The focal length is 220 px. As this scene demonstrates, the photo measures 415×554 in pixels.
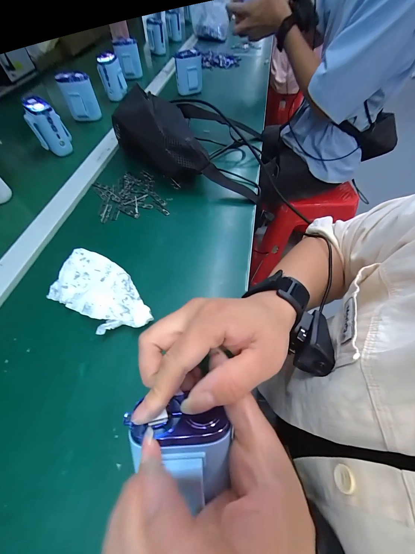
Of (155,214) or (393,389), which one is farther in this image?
(155,214)

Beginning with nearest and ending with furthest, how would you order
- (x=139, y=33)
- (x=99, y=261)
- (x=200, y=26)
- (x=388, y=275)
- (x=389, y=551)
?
1. (x=389, y=551)
2. (x=388, y=275)
3. (x=99, y=261)
4. (x=200, y=26)
5. (x=139, y=33)

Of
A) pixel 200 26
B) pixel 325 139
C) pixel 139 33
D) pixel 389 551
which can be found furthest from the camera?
pixel 139 33

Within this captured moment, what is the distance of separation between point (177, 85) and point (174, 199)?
18.90 inches

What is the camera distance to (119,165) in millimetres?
438

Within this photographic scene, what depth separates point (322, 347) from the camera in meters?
0.194

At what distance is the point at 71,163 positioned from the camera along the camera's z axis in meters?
0.494

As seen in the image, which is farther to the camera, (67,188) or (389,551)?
(67,188)

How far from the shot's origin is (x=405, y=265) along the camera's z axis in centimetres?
17.9

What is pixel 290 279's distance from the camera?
217 mm

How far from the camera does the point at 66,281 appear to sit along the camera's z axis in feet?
0.901

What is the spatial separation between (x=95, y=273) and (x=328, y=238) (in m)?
0.312

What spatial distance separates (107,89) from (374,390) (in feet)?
2.666

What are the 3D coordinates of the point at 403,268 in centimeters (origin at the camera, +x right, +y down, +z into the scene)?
(15.8, -0.6, 18.0)

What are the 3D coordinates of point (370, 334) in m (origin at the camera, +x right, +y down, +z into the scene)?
(0.124, 0.043, 0.168)

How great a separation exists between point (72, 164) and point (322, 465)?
2.113ft

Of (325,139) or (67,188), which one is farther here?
(325,139)

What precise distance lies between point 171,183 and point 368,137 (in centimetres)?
65.9

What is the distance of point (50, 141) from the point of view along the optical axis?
438 mm

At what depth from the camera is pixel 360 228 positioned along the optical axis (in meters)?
0.260

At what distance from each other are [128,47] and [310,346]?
2.928 feet

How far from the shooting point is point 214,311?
0.155 meters

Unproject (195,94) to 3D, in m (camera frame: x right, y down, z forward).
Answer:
(-0.034, -0.512, 0.626)
